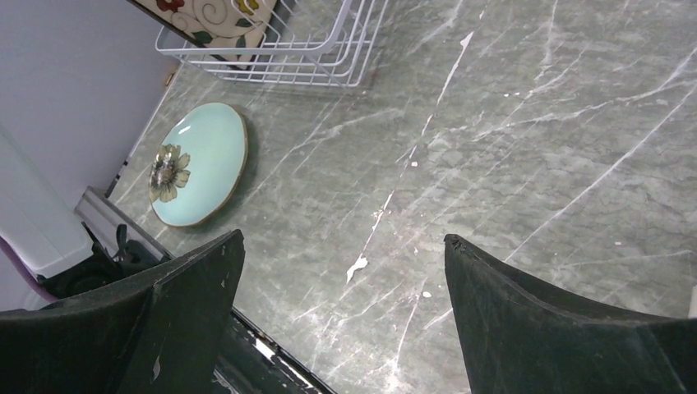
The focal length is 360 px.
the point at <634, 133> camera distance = 31.9 cm.
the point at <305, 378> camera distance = 38.2 cm.
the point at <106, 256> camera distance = 42.4 cm.
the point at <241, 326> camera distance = 43.7 cm.
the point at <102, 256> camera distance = 41.8 cm.
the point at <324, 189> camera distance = 44.5 cm.
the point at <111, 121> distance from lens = 66.3 cm.
